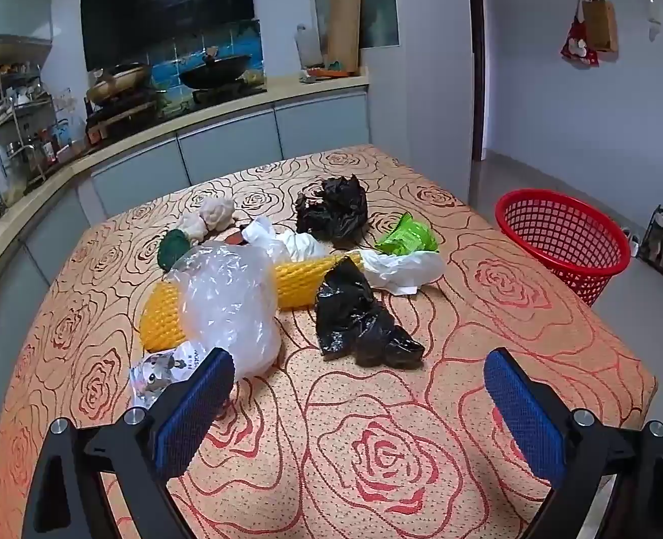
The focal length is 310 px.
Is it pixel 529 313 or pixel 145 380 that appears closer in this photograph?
pixel 145 380

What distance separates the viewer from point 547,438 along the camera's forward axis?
5.7cm

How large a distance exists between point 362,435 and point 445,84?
3.667ft

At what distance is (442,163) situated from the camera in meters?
1.10

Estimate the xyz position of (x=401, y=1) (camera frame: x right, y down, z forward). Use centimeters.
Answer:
(19.6, -83.7, 68.4)

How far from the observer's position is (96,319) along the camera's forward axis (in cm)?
28.9

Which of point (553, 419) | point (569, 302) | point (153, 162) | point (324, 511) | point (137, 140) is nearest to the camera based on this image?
point (553, 419)

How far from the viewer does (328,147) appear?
1.17 metres

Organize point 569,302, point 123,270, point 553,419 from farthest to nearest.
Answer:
point 123,270, point 569,302, point 553,419

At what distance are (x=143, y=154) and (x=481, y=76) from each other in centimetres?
227.3

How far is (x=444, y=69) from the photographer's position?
0.87m

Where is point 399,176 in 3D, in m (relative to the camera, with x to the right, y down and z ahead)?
(0.105, -0.144, 0.461)

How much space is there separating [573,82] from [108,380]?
7.747ft

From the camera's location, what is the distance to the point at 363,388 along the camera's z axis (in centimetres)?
20.0

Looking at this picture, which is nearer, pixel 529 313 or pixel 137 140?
pixel 529 313

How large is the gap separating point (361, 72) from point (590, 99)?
148.3 centimetres

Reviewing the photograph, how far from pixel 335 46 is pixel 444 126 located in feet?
1.97

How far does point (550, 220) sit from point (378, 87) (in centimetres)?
87.9

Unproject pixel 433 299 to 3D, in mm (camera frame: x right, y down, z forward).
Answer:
(87, 26, 255)

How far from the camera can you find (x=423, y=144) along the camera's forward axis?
102.1 cm

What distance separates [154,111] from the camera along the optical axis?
98.5 centimetres

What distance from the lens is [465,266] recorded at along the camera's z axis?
28.1cm

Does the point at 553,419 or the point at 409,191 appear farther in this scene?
the point at 409,191
